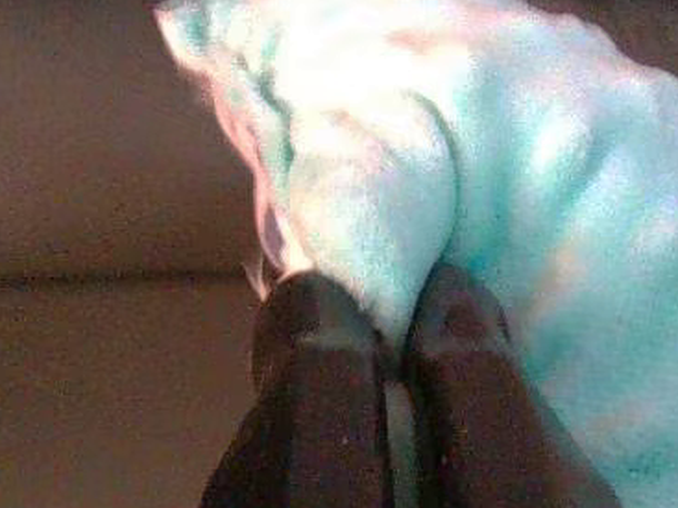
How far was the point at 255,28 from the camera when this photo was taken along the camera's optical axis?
165 millimetres

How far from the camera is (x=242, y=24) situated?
0.169m

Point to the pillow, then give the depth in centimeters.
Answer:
(542, 224), 11.2 centimeters

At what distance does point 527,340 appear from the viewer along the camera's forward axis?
0.108m

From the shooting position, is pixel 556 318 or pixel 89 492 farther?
pixel 89 492

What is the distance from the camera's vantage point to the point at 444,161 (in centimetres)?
10.5

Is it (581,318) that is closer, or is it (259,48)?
(581,318)

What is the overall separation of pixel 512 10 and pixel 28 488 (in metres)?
0.435

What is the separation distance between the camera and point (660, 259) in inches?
4.27

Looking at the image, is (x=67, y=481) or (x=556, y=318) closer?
(x=556, y=318)

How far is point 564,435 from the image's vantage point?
2.70 inches

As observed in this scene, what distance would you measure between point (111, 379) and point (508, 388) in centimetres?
50.3

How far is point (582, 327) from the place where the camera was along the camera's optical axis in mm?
107

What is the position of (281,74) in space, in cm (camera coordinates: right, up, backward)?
(-1.2, 3.6, -15.0)

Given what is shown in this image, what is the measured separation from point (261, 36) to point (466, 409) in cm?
11.7

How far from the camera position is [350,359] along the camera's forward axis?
72 mm

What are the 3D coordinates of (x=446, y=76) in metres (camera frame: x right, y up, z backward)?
(0.016, 0.027, -0.114)

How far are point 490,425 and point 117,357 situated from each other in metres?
0.520
